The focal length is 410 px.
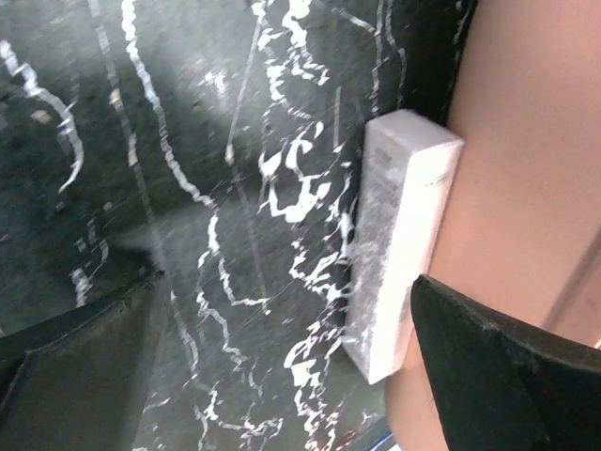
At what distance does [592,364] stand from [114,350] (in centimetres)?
10.2

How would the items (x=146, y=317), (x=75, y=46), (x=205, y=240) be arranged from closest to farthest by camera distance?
(x=75, y=46), (x=146, y=317), (x=205, y=240)

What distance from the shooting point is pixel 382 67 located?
16.5cm

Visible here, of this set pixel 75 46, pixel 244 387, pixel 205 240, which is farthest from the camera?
pixel 244 387

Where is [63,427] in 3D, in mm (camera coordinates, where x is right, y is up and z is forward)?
(-48, -41, 80)

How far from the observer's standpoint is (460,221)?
0.177m

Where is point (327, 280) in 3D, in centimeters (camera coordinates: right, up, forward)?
(1.5, -3.0, 22.3)

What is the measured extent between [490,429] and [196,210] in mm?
112

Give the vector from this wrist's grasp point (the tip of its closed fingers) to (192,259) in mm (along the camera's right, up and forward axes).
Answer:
(-38, 6, 10)

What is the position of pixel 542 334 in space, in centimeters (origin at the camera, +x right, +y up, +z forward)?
(5.2, -2.4, 8.7)

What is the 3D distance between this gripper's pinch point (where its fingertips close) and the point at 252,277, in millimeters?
41

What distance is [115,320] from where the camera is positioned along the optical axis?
0.104 m

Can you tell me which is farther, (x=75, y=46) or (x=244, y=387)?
(x=244, y=387)

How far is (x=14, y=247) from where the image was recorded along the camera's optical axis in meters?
0.117

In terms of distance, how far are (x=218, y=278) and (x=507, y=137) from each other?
4.94 inches

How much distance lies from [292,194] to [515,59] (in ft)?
0.311

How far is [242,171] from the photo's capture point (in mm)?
151

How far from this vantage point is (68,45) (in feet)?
0.327

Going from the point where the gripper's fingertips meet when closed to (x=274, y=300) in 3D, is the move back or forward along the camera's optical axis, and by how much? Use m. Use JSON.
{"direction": "forward", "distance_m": 0.056}

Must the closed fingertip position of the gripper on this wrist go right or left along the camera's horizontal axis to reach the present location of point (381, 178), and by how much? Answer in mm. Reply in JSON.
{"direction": "right", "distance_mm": 39}

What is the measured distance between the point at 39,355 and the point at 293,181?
0.114m

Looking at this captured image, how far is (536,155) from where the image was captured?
0.139 m

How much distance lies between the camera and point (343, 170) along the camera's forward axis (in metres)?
0.183

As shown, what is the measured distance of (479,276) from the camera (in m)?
0.175

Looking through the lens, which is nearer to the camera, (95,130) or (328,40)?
(95,130)

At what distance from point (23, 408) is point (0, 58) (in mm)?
78
